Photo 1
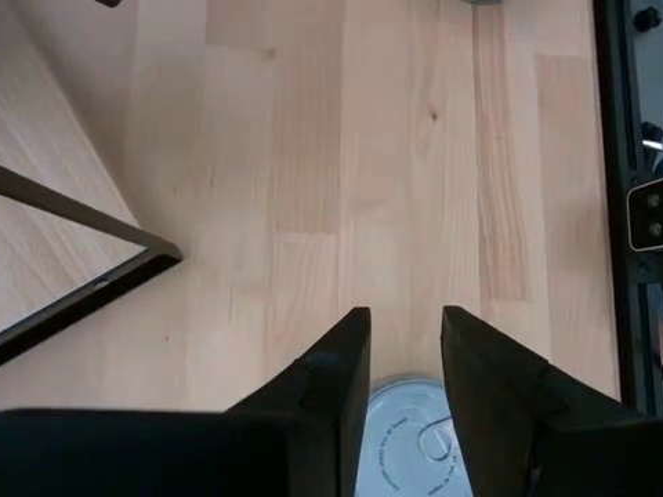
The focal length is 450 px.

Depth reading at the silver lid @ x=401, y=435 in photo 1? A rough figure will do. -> roughly 25 cm
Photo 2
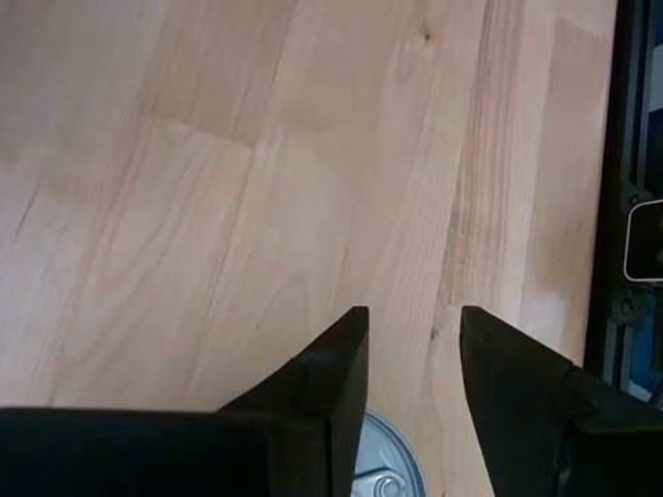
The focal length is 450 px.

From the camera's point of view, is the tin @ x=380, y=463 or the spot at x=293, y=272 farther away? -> the spot at x=293, y=272
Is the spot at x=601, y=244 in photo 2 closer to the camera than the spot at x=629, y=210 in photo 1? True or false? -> true
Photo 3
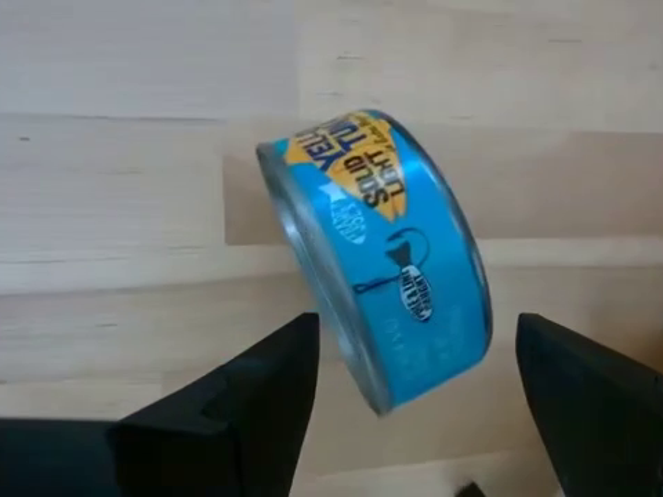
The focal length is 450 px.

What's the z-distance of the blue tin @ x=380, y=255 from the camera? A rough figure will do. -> roughly 9 cm
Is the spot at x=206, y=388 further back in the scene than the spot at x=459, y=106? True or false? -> false
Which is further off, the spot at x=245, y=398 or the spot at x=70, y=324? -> the spot at x=70, y=324
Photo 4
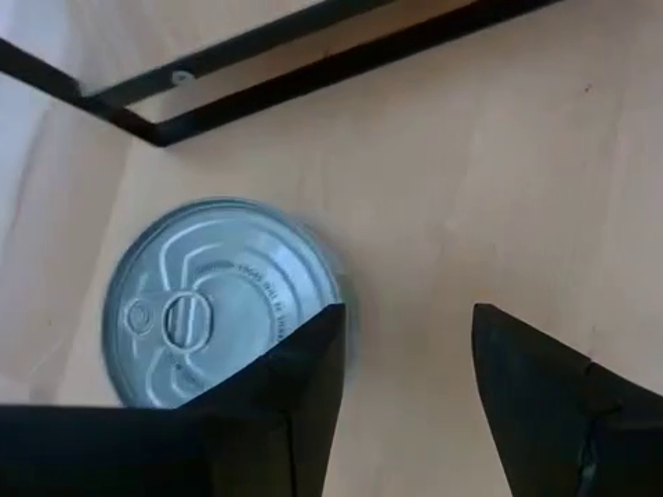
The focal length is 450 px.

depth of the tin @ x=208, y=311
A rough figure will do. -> roughly 15 cm
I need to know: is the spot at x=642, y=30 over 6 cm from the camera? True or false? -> true
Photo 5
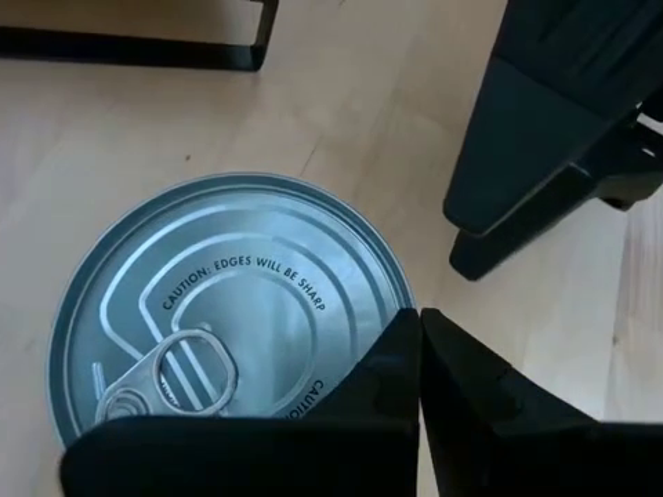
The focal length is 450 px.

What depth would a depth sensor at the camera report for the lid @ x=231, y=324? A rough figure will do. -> roughly 11 cm
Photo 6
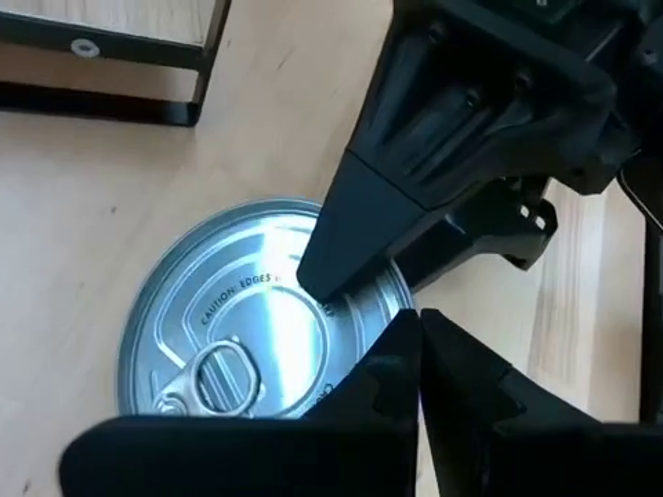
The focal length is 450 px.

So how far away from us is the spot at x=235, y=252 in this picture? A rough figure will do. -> roughly 13 cm
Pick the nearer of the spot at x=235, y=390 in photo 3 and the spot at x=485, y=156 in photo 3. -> the spot at x=235, y=390 in photo 3
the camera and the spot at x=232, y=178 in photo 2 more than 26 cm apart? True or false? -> false
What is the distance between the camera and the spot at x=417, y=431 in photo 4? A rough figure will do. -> roughly 16 cm
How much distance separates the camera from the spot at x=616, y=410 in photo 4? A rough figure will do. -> roughly 6 cm
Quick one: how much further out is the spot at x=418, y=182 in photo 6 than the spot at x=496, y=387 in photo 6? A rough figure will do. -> roughly 5 cm
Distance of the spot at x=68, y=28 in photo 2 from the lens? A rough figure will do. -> roughly 17 cm
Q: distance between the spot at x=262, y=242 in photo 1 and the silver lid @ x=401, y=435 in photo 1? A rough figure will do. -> roughly 14 cm
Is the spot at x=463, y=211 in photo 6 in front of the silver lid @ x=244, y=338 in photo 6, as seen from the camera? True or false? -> false
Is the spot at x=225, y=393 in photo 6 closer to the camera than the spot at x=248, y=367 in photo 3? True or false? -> false
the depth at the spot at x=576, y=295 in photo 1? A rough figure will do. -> roughly 28 cm
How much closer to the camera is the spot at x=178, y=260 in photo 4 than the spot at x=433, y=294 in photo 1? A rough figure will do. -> 13 cm
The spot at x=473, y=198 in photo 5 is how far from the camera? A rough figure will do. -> roughly 10 cm
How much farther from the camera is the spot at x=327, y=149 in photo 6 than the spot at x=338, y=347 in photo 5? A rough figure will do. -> 9 cm
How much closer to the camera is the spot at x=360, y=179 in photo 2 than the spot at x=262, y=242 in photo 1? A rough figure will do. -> 9 cm
